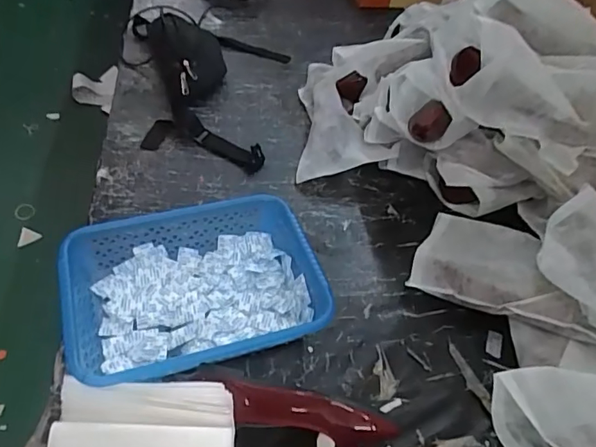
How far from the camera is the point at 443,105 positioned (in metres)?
0.80

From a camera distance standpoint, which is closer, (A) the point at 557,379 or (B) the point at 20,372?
(A) the point at 557,379

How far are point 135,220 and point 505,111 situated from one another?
0.57 meters

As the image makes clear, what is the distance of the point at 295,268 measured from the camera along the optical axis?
0.74 metres

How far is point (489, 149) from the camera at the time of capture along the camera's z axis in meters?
0.83

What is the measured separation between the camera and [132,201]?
0.85 m

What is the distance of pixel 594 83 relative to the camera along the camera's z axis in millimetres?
766

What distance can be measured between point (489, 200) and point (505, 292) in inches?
8.14

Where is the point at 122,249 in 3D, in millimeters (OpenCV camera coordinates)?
(-260, 38, 733)

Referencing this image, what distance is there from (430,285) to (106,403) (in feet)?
1.54

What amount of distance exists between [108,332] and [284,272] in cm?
25.9

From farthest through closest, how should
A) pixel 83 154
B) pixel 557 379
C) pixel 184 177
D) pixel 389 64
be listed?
1. pixel 83 154
2. pixel 389 64
3. pixel 184 177
4. pixel 557 379

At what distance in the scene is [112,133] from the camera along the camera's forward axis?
3.191ft

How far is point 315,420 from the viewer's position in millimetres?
585

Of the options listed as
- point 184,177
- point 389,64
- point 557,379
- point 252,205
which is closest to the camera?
point 557,379

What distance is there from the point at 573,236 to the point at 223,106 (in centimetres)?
71.7

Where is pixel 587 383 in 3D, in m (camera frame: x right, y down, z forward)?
(0.327, 0.181, 0.587)

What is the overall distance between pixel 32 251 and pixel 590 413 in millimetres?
1681

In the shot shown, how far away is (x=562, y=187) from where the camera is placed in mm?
805

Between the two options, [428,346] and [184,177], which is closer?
[428,346]

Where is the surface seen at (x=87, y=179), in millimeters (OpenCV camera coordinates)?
(-803, -168, 1884)

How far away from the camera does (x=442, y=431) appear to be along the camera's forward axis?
64.1 centimetres

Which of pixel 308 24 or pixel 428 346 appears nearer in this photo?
pixel 428 346
